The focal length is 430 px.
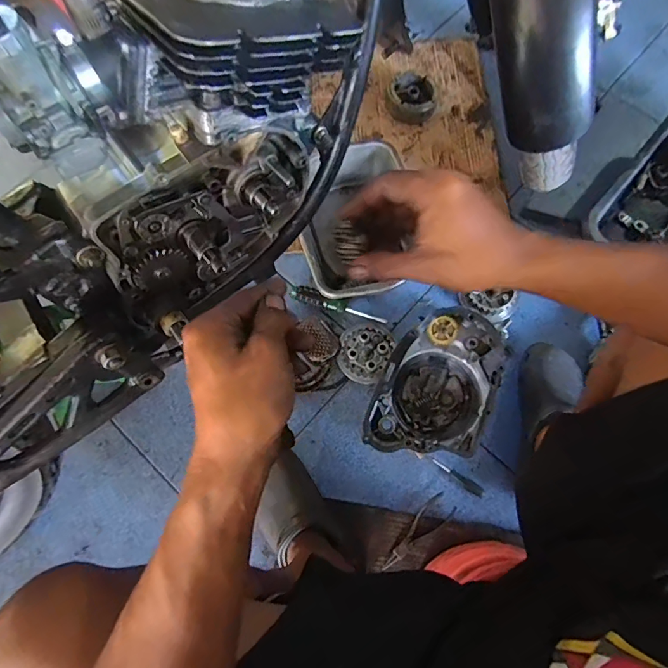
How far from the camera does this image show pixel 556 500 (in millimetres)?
505

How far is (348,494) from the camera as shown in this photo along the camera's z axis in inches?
27.47

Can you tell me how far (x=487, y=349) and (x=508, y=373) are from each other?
98mm

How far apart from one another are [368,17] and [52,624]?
0.510m

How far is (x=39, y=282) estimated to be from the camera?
383 millimetres

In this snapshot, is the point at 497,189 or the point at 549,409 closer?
the point at 549,409

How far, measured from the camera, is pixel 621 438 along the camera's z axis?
18.62 inches

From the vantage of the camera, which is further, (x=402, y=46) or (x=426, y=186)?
(x=402, y=46)

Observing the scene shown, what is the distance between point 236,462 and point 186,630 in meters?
0.083

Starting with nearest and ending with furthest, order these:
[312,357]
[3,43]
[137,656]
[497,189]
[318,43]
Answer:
[137,656] → [3,43] → [318,43] → [312,357] → [497,189]

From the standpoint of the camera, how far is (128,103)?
0.325m

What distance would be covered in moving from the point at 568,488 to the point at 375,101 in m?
0.823

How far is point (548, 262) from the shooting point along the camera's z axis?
28.5 centimetres

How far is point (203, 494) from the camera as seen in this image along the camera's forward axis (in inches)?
8.53

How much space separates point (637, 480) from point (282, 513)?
451 mm

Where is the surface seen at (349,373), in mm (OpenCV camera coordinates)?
(27, 70, 750)

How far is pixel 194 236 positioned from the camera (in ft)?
1.388

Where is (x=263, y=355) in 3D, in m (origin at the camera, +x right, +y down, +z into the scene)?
(-0.040, 0.012, 0.238)

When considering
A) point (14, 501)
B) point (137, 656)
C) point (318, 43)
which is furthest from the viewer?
point (14, 501)

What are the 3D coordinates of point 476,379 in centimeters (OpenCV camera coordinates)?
(23.2, 7.3, 68.9)

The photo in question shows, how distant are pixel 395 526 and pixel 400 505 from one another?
34 mm

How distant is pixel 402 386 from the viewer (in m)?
0.737

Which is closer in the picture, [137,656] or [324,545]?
[137,656]
